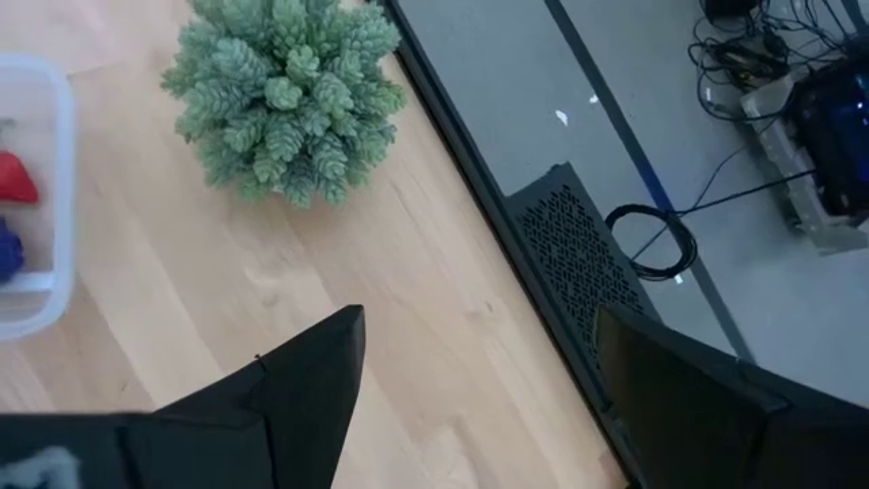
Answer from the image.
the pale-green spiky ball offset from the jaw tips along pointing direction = 159mm
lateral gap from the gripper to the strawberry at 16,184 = 286mm to the left
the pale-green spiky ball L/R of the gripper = left
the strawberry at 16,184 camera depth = 285mm
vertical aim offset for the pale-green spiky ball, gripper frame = 56mm up
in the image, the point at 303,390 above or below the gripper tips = below
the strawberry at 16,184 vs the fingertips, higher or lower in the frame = higher
